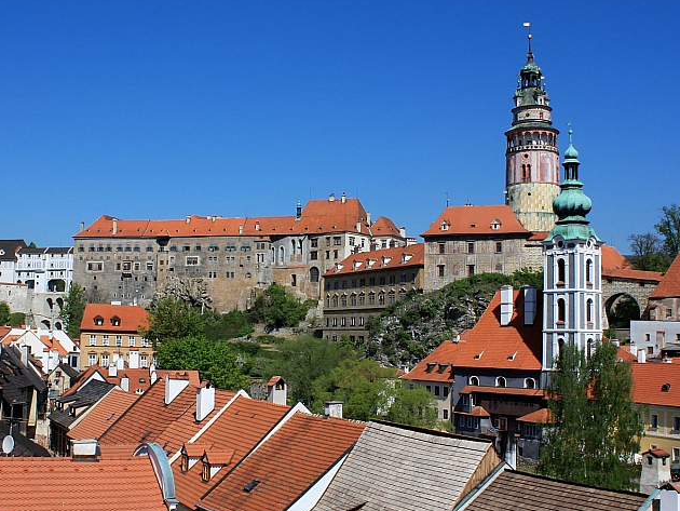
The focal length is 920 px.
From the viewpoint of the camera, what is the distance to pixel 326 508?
19.6 meters

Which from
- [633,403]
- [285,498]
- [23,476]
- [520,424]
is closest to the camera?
[23,476]

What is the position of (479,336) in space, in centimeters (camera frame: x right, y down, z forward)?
(908, 527, 6020)

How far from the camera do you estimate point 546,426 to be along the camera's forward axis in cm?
4213

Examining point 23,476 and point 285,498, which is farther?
point 285,498

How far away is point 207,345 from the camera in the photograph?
6345 centimetres

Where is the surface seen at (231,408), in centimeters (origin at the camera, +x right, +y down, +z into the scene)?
(-313, 442, 2638)

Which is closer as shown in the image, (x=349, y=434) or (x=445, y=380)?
(x=349, y=434)

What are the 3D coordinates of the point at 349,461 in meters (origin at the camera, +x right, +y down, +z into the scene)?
(0.20, 4.59, 20.49)

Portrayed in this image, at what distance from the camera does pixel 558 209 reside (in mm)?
57903

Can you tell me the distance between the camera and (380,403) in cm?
4838

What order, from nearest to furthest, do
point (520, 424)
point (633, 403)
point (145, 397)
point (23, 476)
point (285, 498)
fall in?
point (23, 476)
point (285, 498)
point (145, 397)
point (633, 403)
point (520, 424)

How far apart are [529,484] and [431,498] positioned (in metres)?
1.97

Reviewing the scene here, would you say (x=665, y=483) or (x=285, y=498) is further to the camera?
(x=285, y=498)

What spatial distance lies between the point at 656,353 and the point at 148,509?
58434 millimetres

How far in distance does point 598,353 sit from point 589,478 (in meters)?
6.70

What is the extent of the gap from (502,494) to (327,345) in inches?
2223

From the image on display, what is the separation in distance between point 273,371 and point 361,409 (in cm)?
2701

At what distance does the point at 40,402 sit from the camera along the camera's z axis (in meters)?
43.3

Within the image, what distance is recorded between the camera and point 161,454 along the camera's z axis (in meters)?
15.3

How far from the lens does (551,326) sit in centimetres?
5591

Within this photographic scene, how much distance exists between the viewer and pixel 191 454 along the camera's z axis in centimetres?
2427

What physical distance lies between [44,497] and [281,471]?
7.80 meters
